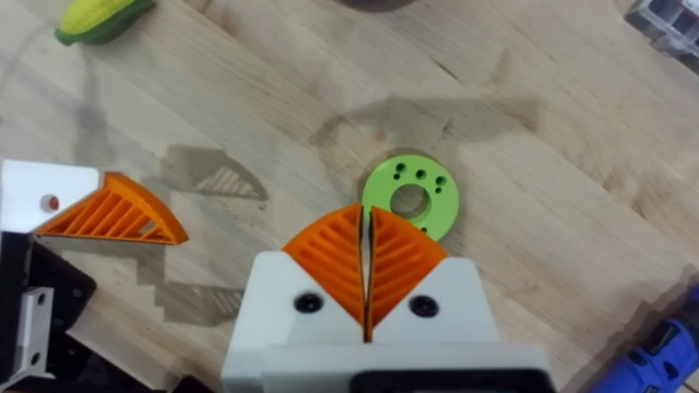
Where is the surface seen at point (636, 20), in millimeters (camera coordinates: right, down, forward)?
(245, -149, 347)

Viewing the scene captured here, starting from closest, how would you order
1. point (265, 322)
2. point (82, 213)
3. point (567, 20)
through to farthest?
point (265, 322)
point (82, 213)
point (567, 20)

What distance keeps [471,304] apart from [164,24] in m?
0.368

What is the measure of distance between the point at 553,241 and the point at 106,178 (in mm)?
373

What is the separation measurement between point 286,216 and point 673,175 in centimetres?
36.5

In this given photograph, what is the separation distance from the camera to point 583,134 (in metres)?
0.366

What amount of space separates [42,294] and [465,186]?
1.110 ft

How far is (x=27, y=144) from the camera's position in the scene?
388mm

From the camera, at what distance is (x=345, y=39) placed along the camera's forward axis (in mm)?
358

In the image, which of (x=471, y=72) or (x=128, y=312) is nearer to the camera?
(x=471, y=72)

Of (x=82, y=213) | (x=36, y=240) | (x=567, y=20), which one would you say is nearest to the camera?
(x=82, y=213)

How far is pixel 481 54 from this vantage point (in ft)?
1.169

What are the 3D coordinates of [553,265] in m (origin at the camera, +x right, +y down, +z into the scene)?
(0.195, 0.073, 0.390)

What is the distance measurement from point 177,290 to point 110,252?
7.7 centimetres

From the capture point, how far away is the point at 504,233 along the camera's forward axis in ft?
1.266

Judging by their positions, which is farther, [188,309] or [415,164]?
[188,309]

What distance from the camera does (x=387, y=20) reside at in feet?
1.160

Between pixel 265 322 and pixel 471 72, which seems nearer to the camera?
pixel 265 322

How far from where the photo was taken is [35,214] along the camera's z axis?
219 mm

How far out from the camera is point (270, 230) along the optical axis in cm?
39.4

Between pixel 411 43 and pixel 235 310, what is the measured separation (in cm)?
31.4

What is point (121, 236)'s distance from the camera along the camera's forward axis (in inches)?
8.94

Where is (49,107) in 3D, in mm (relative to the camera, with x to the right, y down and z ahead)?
(-290, -80, 380)
